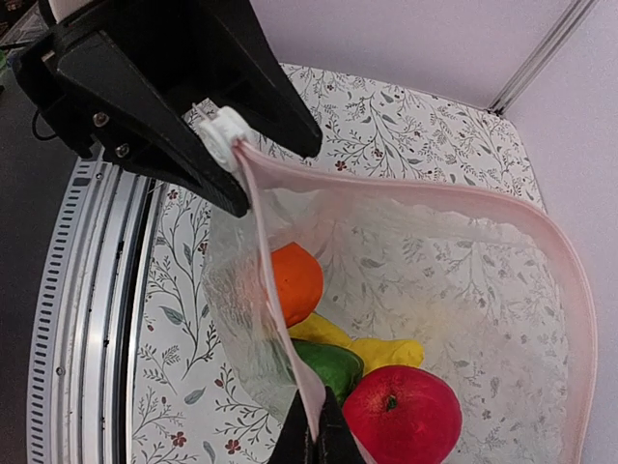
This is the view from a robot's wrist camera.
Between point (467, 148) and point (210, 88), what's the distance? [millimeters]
approx 583 millimeters

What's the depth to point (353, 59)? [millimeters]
Somewhere near 624 millimeters.

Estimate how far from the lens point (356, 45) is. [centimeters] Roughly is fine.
Point (356, 45) sits about 59 centimeters away.

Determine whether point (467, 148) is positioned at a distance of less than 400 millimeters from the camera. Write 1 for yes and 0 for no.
0

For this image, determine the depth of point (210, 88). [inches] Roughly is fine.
Estimated at 5 inches.

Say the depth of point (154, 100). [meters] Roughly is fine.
Around 0.08 meters.

